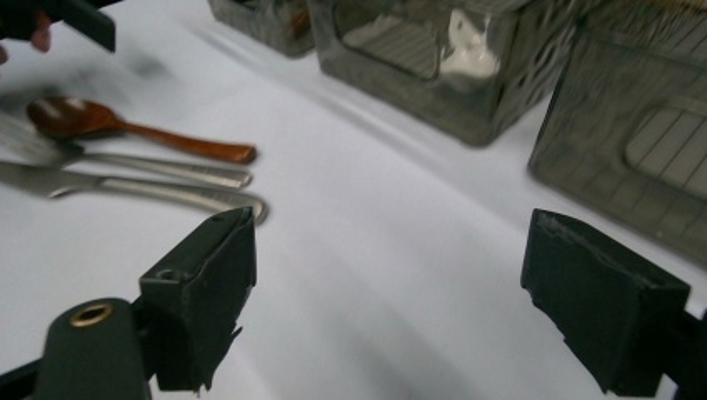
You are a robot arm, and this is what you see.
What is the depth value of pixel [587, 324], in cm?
7.4 centimetres

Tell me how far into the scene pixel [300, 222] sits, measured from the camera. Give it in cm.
18.6 centimetres

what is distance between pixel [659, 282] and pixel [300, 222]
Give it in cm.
14.8 centimetres

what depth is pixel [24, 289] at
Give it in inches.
7.0 inches

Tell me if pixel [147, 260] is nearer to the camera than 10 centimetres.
No

